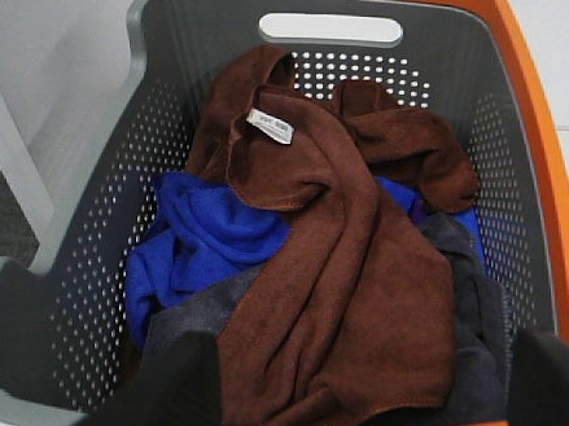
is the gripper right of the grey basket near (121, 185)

yes

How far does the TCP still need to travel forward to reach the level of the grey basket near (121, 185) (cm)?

Estimated 29.8 centimetres.

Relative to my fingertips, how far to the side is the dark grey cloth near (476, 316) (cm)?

7.3 centimetres to the right to line up with the dark grey cloth near (476, 316).

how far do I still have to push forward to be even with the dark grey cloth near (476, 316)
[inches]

The dark grey cloth near (476, 316): 9.5 inches.

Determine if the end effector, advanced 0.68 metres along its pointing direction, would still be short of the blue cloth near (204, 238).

no

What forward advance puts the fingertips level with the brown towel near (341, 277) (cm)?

The brown towel near (341, 277): 25.0 centimetres.

